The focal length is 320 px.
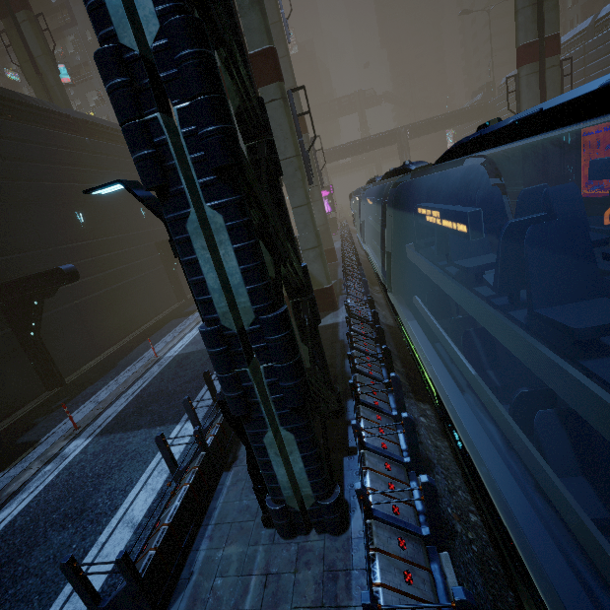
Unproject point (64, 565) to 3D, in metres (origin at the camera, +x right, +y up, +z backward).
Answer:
(-3.15, -3.40, -4.15)

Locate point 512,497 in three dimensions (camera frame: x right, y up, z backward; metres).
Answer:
(1.75, -1.62, -2.68)

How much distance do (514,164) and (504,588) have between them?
177ft

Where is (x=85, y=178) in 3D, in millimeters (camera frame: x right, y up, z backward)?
(-12966, 7454, -18465)

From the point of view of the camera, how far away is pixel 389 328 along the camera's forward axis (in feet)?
41.3

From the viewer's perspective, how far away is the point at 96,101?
130ft

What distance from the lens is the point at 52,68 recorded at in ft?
70.5

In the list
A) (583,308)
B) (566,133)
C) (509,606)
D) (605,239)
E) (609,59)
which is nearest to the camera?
(583,308)

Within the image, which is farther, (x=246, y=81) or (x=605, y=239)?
(x=246, y=81)

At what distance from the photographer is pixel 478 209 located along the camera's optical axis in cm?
270

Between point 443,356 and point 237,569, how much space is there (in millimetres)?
5001

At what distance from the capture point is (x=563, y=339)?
266 centimetres

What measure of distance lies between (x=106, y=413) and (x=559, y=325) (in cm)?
1231

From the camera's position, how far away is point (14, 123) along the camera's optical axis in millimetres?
14885

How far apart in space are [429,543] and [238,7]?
1539 cm

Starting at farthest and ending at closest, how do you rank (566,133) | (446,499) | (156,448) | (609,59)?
(566,133)
(609,59)
(156,448)
(446,499)

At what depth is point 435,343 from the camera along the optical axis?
6.77m

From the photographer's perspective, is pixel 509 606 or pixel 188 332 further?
pixel 188 332

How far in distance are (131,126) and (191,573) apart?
20.3ft

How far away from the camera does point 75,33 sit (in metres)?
37.5

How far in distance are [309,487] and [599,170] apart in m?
5.73

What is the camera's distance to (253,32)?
10.9 metres

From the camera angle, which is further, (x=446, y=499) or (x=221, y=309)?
(x=446, y=499)
